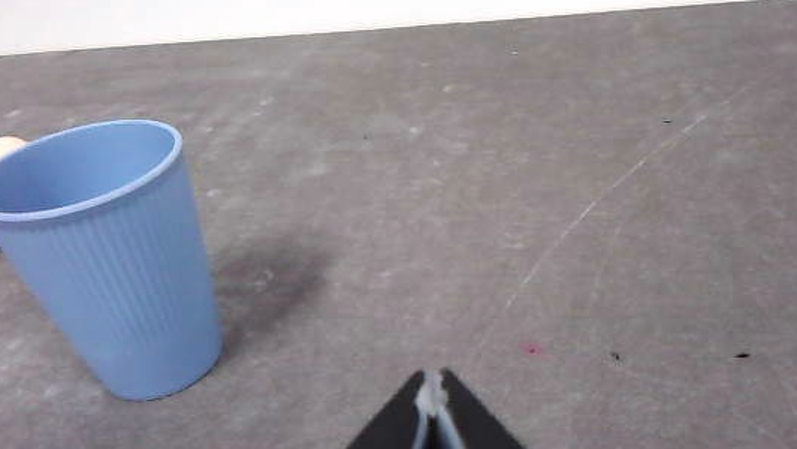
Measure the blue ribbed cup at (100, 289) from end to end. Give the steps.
Physical size ≈ 12.1 cm
Endpoints: (66, 131), (124, 397)
Size in the image = √((124 − 66)² + (397 − 131)²) = 272 px
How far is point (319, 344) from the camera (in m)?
0.32
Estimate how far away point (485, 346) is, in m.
0.31
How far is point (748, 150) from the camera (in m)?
0.43
